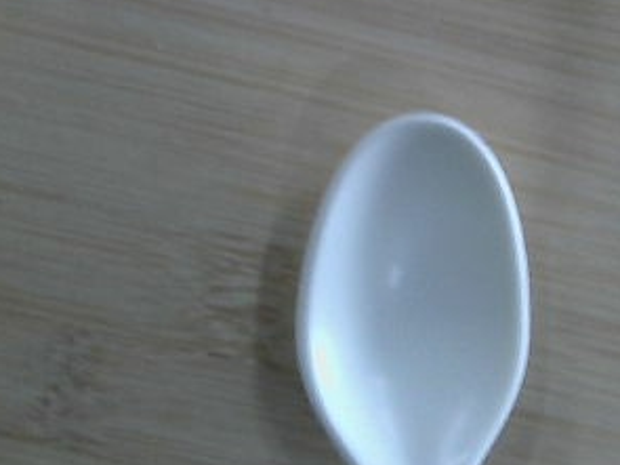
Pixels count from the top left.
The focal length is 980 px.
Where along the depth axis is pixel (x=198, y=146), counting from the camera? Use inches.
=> 5.8
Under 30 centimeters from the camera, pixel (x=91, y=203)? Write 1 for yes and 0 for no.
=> 1
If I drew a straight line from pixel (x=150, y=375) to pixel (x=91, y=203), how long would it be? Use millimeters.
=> 28
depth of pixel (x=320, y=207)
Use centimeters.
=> 14.8
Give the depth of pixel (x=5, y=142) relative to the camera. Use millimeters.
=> 148
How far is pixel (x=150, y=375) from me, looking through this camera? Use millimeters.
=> 152
